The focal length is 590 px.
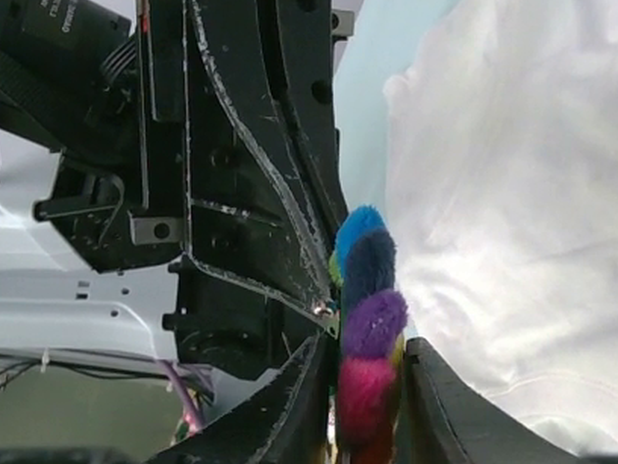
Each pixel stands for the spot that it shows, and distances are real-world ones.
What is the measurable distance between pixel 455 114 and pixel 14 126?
0.964 ft

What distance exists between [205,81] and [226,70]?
0.016 metres

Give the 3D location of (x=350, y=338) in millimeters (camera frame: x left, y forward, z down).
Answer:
(-9, 128, 23)

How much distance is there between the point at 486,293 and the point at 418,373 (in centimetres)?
26.9

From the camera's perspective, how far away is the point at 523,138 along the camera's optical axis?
36.9 centimetres

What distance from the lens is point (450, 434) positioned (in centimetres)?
8.1

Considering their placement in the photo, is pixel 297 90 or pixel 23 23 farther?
pixel 23 23

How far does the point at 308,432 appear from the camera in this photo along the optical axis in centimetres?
9.8

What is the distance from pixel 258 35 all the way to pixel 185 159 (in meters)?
0.050

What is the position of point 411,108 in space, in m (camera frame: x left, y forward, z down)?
(-0.087, 0.506, -0.104)

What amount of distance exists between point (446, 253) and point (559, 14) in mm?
169

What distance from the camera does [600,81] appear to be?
1.052 ft

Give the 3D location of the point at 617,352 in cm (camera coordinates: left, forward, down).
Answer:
(-14.8, 26.6, 5.7)

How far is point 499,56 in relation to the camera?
41.0 centimetres

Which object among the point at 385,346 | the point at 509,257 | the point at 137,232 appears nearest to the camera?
the point at 385,346

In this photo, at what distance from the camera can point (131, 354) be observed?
0.801 metres

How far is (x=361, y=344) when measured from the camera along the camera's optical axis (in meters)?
0.126

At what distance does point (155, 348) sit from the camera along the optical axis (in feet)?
1.486

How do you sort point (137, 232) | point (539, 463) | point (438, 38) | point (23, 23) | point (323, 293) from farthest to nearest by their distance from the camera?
point (438, 38) > point (23, 23) > point (137, 232) > point (323, 293) > point (539, 463)

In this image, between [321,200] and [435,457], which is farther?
[321,200]

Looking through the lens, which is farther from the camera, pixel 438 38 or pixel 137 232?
pixel 438 38

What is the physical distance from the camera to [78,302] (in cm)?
44.1
